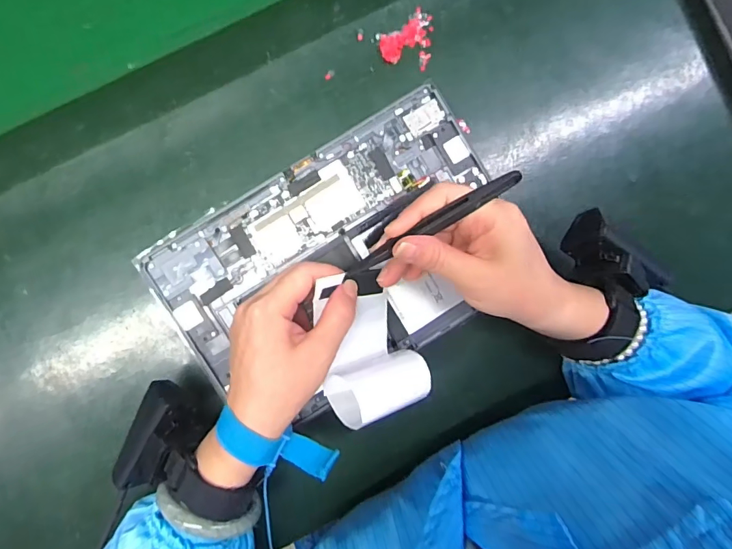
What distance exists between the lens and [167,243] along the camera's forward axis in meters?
0.317

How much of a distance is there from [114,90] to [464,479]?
37.7 centimetres

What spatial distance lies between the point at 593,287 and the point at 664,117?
184 millimetres

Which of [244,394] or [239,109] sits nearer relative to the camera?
[244,394]

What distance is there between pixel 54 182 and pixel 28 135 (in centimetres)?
4.3

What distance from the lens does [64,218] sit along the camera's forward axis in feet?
1.071

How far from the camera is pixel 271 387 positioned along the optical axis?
261 mm

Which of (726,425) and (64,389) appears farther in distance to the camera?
(64,389)

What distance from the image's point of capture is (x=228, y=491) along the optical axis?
0.266 meters

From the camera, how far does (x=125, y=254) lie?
33.8 cm

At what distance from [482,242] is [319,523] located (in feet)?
0.844

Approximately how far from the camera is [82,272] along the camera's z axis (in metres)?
0.331

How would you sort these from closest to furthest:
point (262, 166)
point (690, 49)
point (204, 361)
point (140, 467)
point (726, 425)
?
point (726, 425) → point (140, 467) → point (204, 361) → point (262, 166) → point (690, 49)

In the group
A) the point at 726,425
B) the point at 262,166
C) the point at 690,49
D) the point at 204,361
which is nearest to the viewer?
the point at 726,425

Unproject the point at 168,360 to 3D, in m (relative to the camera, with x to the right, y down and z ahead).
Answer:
(-0.159, 0.069, 0.346)

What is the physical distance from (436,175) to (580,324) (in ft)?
0.470

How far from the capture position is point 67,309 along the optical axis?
0.332m

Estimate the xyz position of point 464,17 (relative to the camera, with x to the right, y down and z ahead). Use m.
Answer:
(0.078, -0.208, 0.373)

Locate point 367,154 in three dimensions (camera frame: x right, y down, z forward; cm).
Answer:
(0.0, -9.0, 33.9)

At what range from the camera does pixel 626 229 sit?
39.0 cm

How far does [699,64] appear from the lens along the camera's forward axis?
40.3 cm

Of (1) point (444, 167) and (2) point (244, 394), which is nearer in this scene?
(2) point (244, 394)

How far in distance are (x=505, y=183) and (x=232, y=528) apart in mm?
263
